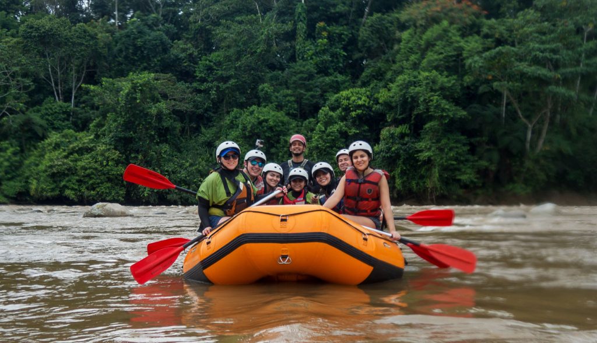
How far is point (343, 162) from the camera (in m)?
6.11
